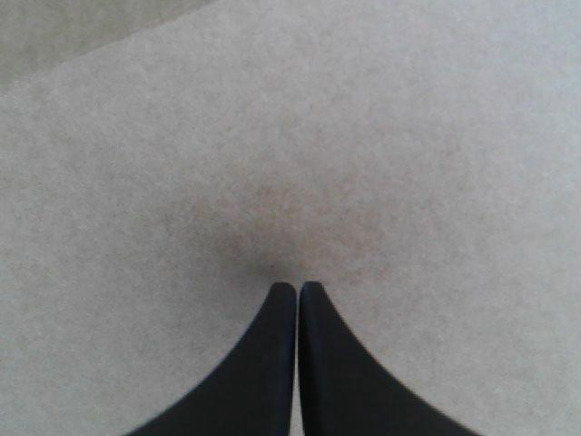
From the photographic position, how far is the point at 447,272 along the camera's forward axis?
0.13 metres

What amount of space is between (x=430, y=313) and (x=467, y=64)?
0.07 m

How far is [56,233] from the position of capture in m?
0.15

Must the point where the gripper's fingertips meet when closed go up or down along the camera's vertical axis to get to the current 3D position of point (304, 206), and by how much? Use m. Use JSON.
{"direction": "up", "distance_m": 0.029}

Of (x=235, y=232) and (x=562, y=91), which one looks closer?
(x=562, y=91)

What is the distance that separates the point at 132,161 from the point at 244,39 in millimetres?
50

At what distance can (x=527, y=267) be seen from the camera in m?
0.13

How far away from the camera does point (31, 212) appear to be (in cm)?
14.9

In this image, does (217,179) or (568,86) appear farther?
(217,179)

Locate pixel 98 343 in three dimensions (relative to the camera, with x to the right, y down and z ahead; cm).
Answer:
(-6.9, 5.3, 16.4)

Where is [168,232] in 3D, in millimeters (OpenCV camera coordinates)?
(-39, 11, 143)

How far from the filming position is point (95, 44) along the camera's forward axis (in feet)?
0.41

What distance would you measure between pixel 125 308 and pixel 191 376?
34mm

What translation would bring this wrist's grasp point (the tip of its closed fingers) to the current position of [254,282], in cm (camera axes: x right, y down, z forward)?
(-1.3, -0.4, 2.2)

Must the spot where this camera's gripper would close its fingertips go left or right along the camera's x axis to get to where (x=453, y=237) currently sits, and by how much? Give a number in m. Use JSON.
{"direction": "right", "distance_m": 0.046}

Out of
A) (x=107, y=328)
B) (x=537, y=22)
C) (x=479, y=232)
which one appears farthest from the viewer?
(x=107, y=328)

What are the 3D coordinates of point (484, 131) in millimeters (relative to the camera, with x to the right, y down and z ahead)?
(51, -17, 117)

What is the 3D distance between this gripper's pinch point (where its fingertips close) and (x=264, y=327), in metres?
0.03

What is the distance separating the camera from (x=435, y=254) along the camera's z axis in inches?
5.18

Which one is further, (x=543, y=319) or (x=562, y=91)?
(x=543, y=319)

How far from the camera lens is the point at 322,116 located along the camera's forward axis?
12.2cm

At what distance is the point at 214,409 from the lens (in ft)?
0.21

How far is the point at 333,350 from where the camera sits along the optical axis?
0.278 ft

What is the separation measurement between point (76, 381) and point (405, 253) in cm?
13.3

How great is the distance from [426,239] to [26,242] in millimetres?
131

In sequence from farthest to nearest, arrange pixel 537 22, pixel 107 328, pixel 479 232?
1. pixel 107 328
2. pixel 479 232
3. pixel 537 22

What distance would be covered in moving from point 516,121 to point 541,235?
0.03m
